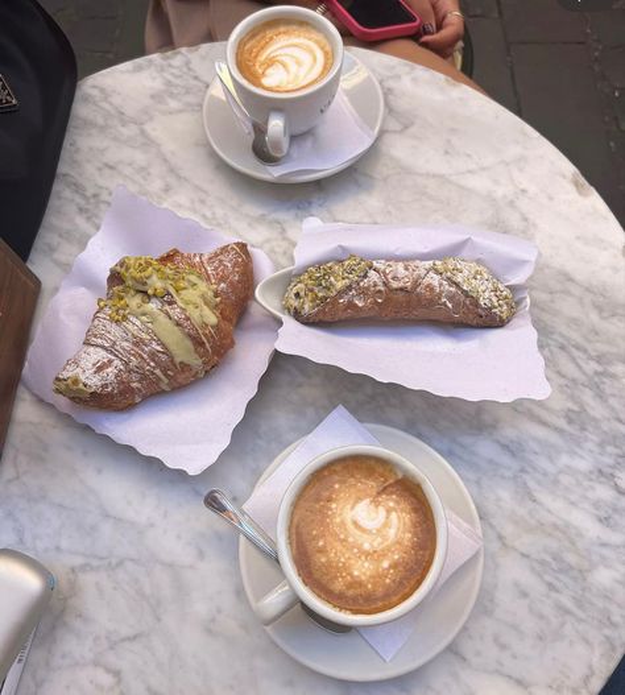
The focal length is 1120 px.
the cappuccino cup at (357, 538) width (real)	99mm.
the paper wrapper at (170, 412) physical width	175mm.
direct distance the metal spoon at (260, 542)–the white saucer at (431, 615)	111mm.
the paper wrapper at (170, 412) vs the cappuccino cup at (357, 538) nearer	The cappuccino cup.
the white saucer at (431, 615) width (real)	146mm.
object width the white ceramic cup at (303, 591)	95mm.
